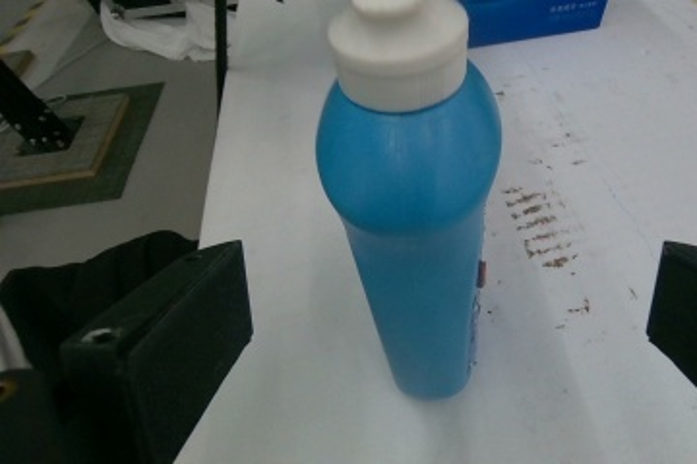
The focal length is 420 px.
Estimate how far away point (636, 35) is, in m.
0.420
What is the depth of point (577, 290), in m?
0.258
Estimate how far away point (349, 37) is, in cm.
8.9
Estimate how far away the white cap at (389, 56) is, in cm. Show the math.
True size ≈ 2.9 cm
Endpoints: (333, 56), (465, 56)
Size in pixels = 465 - 333 = 132 px
Depth = focal length * true size / size in pixels = 420 * 2.9 / 132 = 9.2 cm
